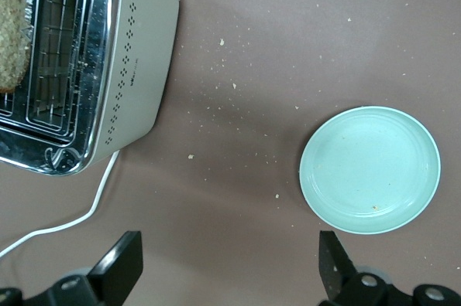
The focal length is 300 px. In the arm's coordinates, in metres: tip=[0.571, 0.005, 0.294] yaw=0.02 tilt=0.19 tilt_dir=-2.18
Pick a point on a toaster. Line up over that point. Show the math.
Toaster: at (132, 66)
Spot straight below the gripper: (266, 116)
Gap right in the image ≈ -0.136 m
Gap up in the image ≈ 0.084 m
Image right, in the arm's axes = (cos(yaw), sin(yaw)) = (cos(0.02), sin(0.02)) = (1.000, 0.020)
Image up, in the arm's axes = (-sin(yaw), cos(yaw)) = (-0.020, 1.000)
Move = gap right × image right + gap up × image up = -0.136 × (1.000, 0.020) + 0.084 × (-0.020, 1.000) = (-0.138, 0.081) m
Target = tip + move = (0.571, 0.005) + (-0.138, 0.081) = (0.433, 0.086) m
Length of the move = √((-0.138)² + 0.081²) = 0.160 m
Lined up before moving (within 0.02 m)? 0.160 ≥ 0.02, so no
